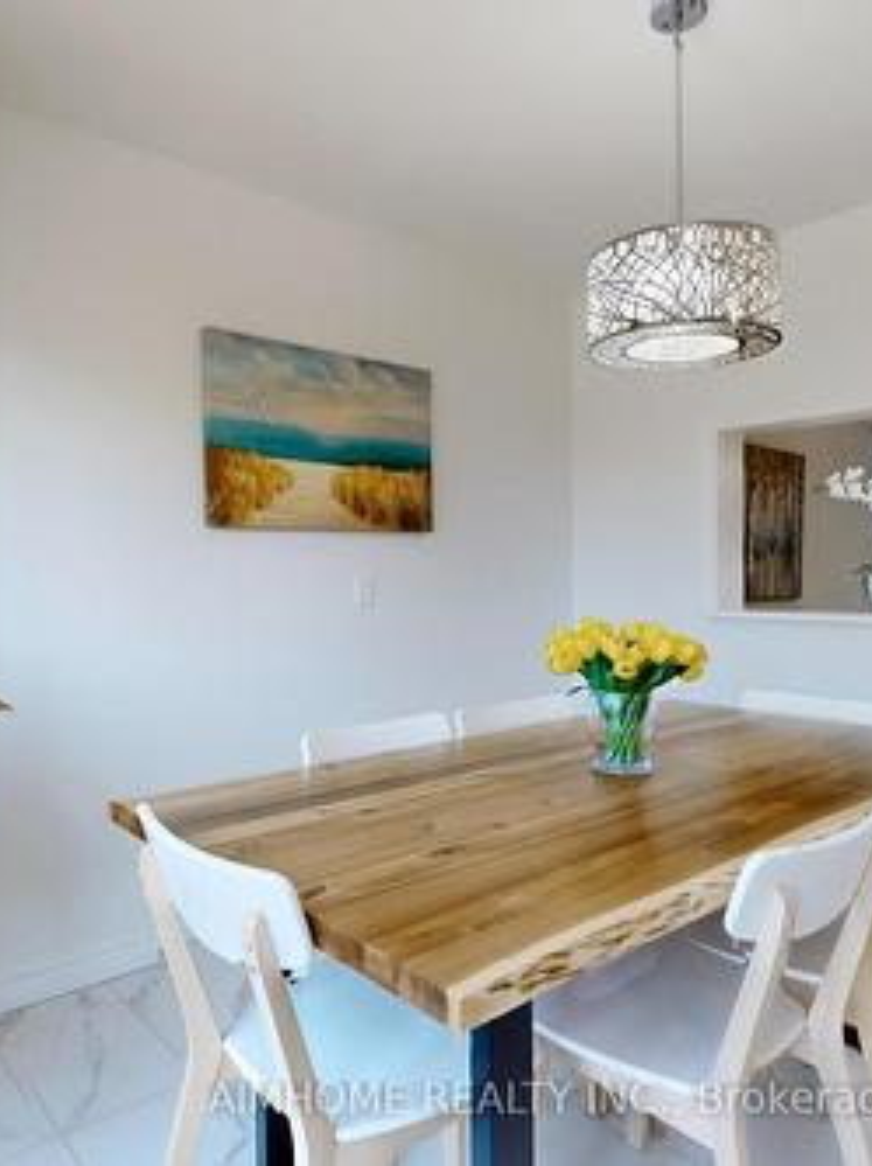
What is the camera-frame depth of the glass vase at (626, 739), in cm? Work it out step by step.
Edges: (622, 691), (622, 776)
True size across the line of sight ≈ 17.5 cm
Apparent size = 776 - 691 = 85 px
Focal length ≈ 840 px
Depth = focal length × true size / apparent size = 840 × 17.5 / 85 = 172.9 cm
